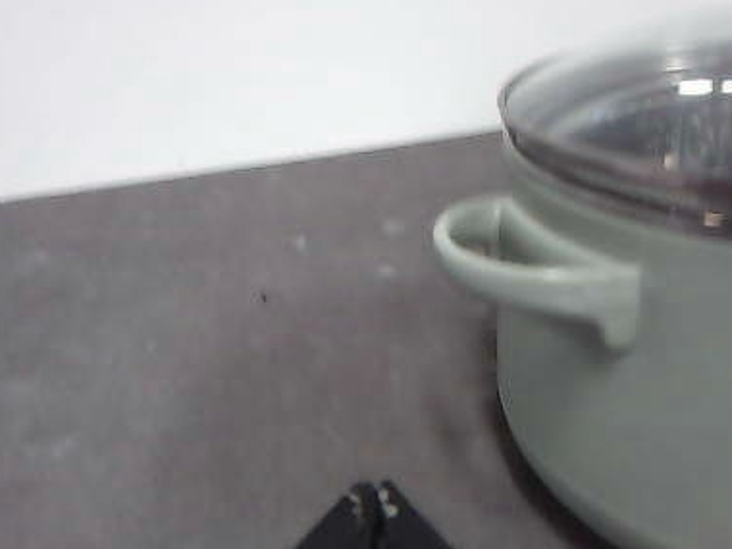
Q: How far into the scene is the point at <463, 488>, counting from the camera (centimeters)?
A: 34.2 centimeters.
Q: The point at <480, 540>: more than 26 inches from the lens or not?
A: No.
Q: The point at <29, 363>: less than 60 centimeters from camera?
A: Yes.
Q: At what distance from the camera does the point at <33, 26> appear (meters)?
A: 0.711 meters.
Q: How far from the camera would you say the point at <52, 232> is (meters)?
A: 0.675 meters.
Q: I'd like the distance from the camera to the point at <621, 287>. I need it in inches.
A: 9.1 inches.
